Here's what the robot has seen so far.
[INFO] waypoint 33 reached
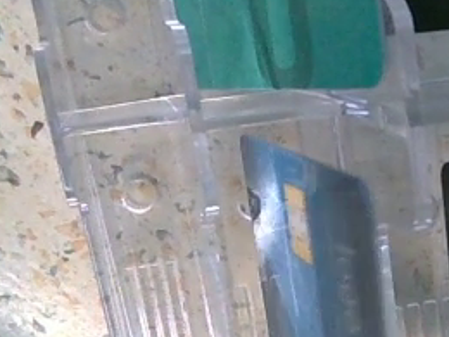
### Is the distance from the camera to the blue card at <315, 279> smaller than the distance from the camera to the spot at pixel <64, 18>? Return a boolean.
true

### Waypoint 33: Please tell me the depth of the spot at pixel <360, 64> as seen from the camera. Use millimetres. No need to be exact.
75 millimetres

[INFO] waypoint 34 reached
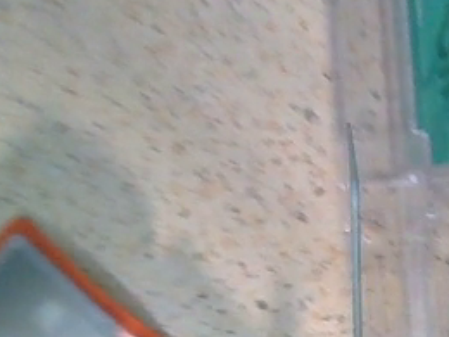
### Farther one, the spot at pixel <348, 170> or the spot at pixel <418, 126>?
the spot at pixel <348, 170>

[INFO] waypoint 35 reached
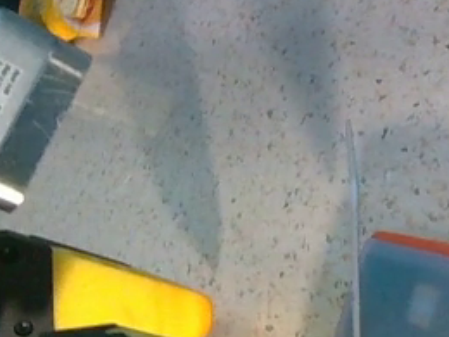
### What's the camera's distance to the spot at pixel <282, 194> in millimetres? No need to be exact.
266 millimetres

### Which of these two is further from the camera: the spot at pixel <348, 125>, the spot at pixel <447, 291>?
the spot at pixel <348, 125>

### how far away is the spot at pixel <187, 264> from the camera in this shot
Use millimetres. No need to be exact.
307 millimetres

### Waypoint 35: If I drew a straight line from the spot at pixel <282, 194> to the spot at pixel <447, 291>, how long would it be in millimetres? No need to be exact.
104 millimetres

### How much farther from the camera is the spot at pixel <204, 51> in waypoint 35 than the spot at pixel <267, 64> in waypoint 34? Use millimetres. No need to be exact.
100 millimetres

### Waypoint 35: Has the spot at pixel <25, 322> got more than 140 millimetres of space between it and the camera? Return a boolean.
true

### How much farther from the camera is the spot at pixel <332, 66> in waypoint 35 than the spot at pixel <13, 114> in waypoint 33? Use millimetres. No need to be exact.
117 millimetres

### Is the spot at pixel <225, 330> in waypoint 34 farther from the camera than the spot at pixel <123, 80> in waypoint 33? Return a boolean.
true

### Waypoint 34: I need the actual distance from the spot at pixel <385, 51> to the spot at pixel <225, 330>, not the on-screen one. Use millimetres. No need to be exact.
123 millimetres

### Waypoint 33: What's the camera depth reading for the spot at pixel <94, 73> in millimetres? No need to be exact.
145 millimetres

